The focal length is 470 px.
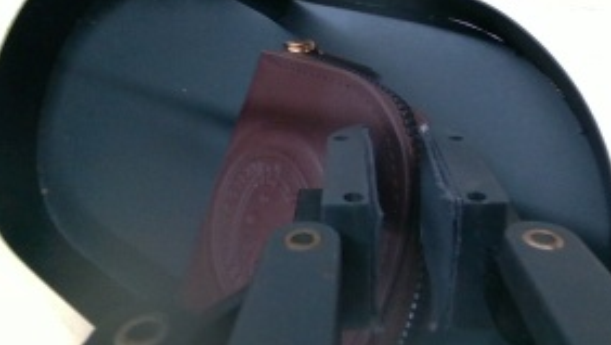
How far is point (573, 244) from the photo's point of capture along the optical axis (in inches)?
2.67

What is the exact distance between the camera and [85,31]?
27.0 centimetres

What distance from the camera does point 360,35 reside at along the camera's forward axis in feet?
0.56

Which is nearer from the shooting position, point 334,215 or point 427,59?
point 334,215

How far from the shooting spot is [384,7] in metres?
0.17

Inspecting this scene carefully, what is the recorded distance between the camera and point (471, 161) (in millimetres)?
89

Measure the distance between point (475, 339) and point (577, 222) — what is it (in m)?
0.05

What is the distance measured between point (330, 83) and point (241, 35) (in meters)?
0.09

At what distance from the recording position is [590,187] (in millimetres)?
128

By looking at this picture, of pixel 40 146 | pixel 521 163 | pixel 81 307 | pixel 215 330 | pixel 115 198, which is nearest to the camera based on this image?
pixel 215 330

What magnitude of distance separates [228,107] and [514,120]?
0.12 m

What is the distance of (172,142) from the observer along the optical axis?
0.22 m

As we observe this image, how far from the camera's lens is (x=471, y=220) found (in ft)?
0.25

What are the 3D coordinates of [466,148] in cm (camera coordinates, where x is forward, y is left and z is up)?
(9.7, -3.4, 0.5)

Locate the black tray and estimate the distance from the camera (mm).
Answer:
[111, 137], 247 mm

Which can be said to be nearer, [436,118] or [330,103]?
[330,103]

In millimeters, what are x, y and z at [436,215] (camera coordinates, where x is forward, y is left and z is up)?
(86, -24, -8)

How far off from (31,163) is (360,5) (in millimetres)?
206
